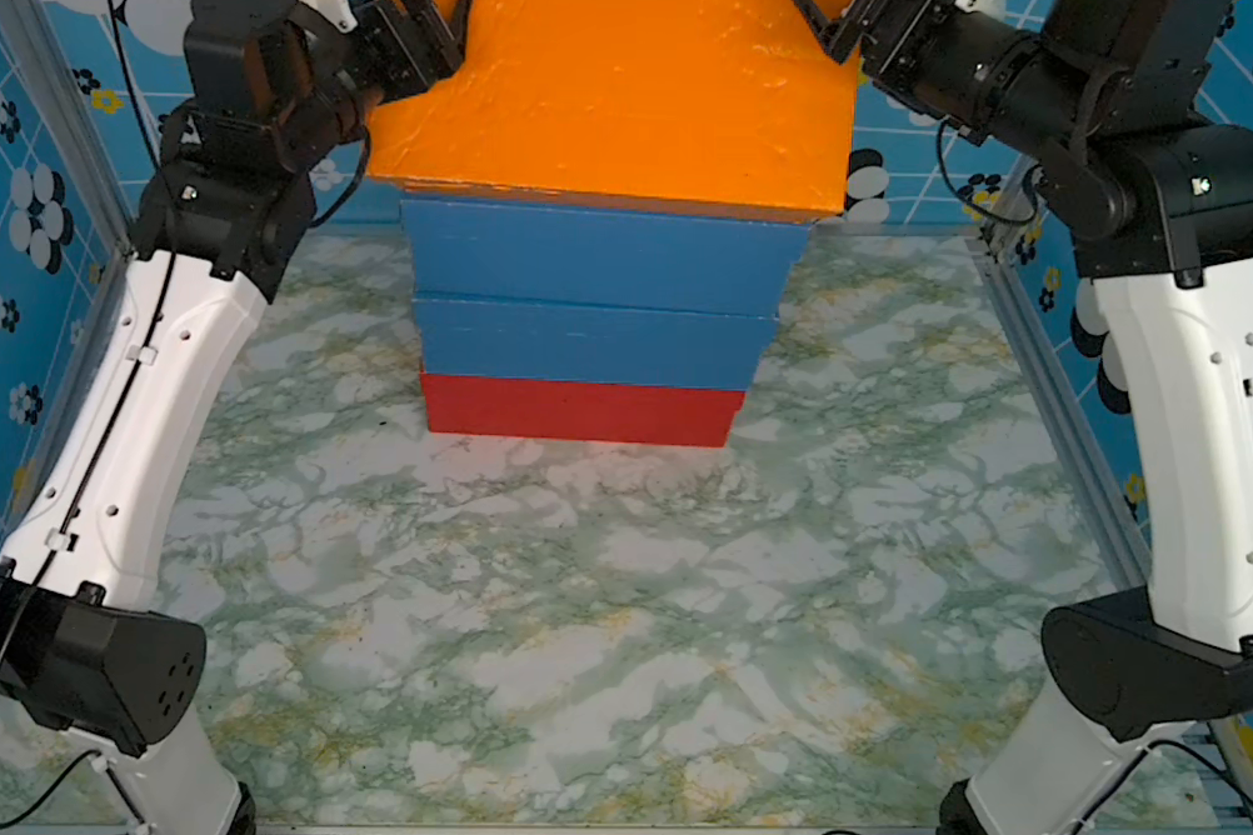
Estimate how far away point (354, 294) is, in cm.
115.9
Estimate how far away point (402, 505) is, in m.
0.98
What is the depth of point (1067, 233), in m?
0.45
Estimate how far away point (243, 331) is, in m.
0.51
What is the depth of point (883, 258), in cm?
120.0
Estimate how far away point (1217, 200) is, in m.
0.42
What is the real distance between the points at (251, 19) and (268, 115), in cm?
5.2
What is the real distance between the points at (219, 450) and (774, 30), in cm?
72.2
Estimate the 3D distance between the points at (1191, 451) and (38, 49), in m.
1.08
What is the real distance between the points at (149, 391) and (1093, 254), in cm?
47.3
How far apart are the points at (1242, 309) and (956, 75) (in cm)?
18.2
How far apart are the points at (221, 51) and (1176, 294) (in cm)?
47.1
